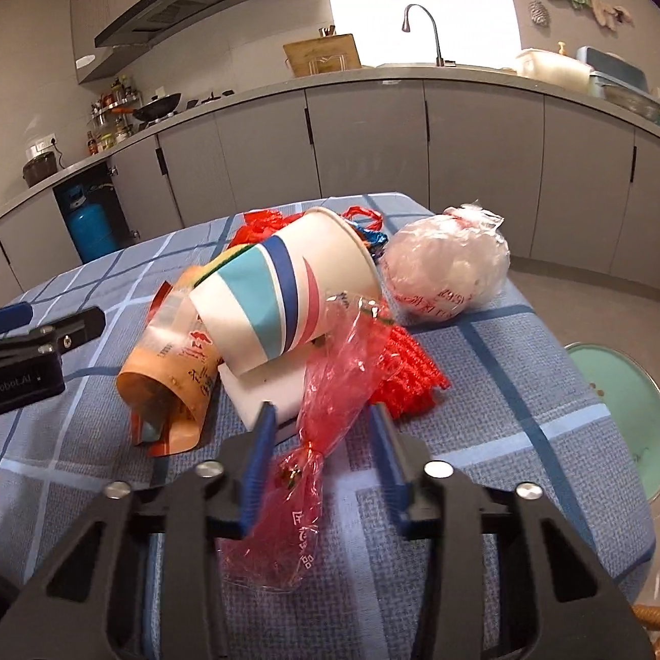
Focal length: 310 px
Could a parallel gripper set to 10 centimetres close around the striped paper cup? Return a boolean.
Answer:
true
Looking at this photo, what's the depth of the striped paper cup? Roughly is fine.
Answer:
about 14 centimetres
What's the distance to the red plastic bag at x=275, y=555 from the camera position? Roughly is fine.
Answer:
about 9 centimetres
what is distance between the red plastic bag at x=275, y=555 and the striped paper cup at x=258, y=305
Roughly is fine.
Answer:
about 11 centimetres
